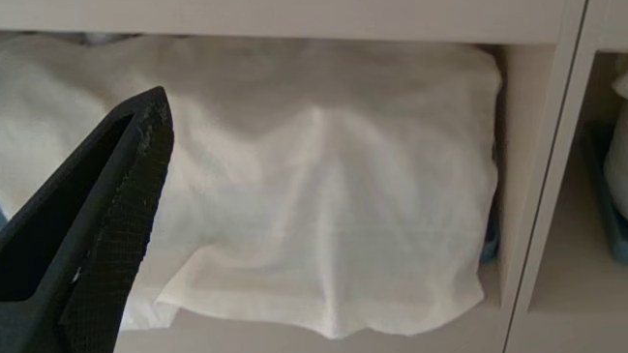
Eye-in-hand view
Tell me how far it is between the spot at pixel (42, 40) and the spot at pixel (300, 324). Answer in cm.
Measured point to point, the spot at pixel (42, 40) and the spot at pixel (300, 324) are 53.4 centimetres apart.
what's the real distance the spot at pixel (610, 190) to the spot at pixel (24, 4)
Answer in cm.
Taking depth into account, the spot at pixel (610, 190) and the spot at pixel (24, 4) are 75.7 centimetres apart.
State how much farther from the camera the spot at pixel (610, 190) is than the spot at pixel (24, 4). Answer in cm.
The additional distance from the camera to the spot at pixel (610, 190), beyond the spot at pixel (24, 4), is 30.3 centimetres.
Depth reading at the spot at pixel (231, 33) (cm)?
The distance from the camera to the spot at pixel (231, 33) comes out to 55.6 centimetres.
distance camera the spot at pixel (42, 40)
Answer in cm.
Relative to the camera, the spot at pixel (42, 40) sits at a depth of 90.1 centimetres.
So how far away from us is the spot at pixel (202, 73) in this picture (cm)?
Measured from the camera, the spot at pixel (202, 73) is 82.3 centimetres away.
What's the depth of the spot at pixel (300, 324) in this frame (cm)?
From the lens, the spot at pixel (300, 324) is about 82.3 centimetres away.
From this vantage point, how far off is the spot at pixel (189, 347) (cm)?
The distance from the camera to the spot at pixel (189, 347) comes out to 93.3 centimetres.
